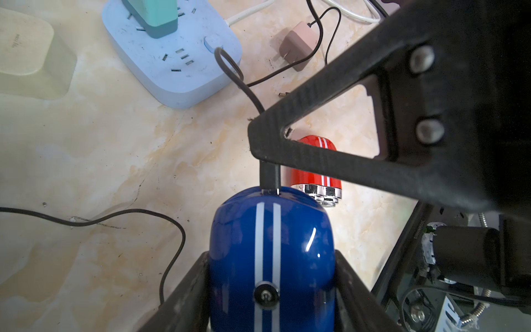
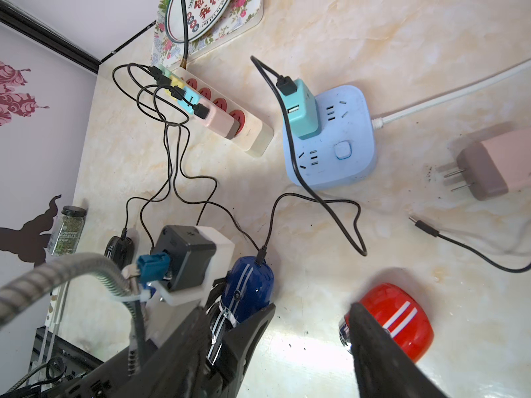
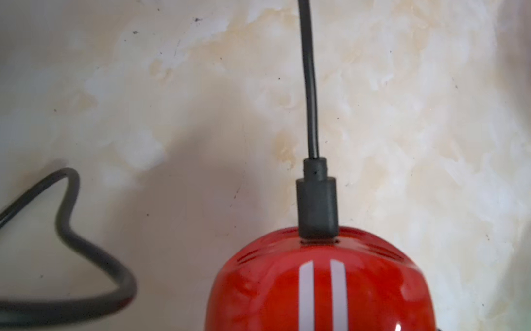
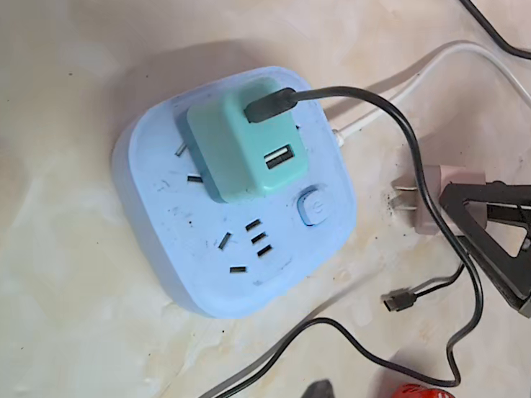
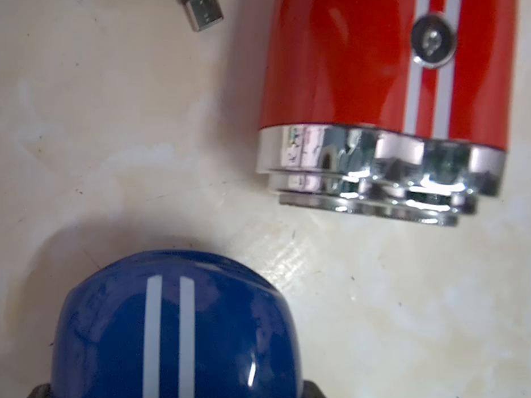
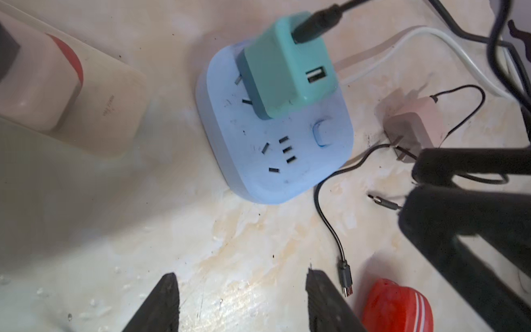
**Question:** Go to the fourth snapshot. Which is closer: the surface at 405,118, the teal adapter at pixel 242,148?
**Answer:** teal adapter at pixel 242,148

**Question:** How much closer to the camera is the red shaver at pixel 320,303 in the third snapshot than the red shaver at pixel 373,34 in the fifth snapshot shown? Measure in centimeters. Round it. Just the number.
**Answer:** 2

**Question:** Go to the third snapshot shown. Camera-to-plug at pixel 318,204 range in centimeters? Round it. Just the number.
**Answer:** 8

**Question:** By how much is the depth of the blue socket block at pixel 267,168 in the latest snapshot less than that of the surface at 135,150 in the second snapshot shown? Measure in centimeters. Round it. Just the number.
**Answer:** 35

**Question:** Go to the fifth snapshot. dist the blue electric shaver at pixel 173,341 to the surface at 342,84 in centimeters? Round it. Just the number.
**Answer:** 6

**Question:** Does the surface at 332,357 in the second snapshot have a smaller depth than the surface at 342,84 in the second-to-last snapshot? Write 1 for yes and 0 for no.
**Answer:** 0

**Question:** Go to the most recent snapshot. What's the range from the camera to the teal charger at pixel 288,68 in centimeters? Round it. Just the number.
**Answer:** 12

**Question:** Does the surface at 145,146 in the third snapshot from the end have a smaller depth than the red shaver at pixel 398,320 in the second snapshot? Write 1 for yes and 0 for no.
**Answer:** 0

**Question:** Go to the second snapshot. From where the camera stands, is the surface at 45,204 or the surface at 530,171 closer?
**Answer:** surface at 530,171

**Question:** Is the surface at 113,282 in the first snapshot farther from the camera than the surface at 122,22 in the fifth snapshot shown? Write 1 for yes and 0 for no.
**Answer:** 1

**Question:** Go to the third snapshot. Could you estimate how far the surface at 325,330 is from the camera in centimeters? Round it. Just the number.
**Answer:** 6

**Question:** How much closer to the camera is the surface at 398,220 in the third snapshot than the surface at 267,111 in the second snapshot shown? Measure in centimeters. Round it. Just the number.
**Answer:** 17

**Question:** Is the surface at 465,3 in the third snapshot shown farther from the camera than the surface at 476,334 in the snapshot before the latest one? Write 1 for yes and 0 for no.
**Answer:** 1

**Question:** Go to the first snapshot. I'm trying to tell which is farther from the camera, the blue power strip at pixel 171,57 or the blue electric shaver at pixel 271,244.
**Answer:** blue power strip

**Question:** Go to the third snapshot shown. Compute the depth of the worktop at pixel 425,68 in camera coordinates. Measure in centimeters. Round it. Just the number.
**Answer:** 18

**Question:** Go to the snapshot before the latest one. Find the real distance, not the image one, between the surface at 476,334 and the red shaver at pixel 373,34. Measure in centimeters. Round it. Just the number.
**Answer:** 10

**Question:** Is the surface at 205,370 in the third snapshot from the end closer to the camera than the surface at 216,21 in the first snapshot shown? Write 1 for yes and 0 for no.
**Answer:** 0

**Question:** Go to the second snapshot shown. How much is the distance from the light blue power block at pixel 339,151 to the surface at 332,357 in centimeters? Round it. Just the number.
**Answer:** 20

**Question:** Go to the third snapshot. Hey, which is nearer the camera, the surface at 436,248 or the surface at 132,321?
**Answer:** surface at 132,321

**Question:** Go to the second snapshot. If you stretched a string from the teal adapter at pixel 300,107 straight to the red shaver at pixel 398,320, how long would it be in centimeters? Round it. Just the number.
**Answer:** 19

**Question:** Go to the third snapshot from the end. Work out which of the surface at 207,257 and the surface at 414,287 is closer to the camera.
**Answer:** surface at 207,257

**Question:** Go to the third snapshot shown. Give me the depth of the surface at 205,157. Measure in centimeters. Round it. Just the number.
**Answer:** 14

